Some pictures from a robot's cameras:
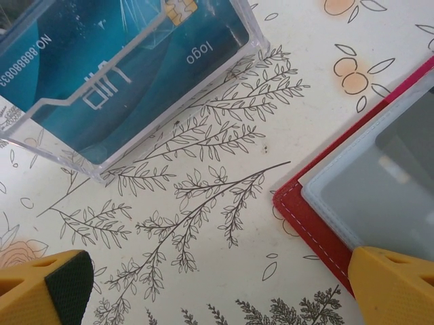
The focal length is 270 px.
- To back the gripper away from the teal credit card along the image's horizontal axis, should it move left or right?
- right
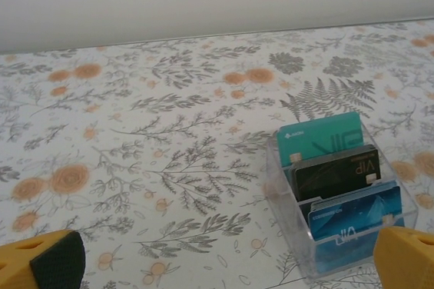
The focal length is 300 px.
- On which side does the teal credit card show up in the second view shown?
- right
